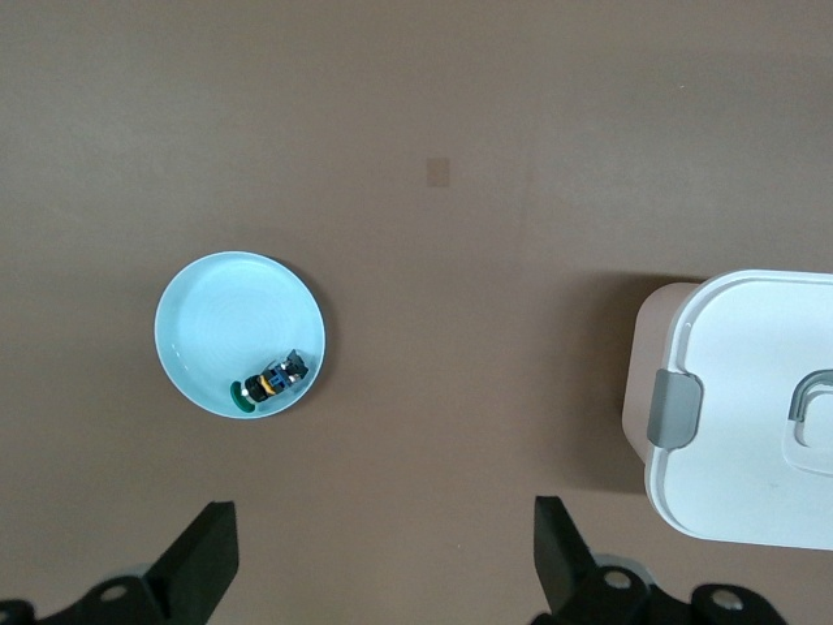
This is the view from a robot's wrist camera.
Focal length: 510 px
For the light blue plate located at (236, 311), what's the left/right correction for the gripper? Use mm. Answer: 192 mm to the left
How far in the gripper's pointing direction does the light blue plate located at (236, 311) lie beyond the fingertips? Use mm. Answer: 391 mm
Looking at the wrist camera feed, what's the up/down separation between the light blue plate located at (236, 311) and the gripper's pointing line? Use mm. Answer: 35 mm up
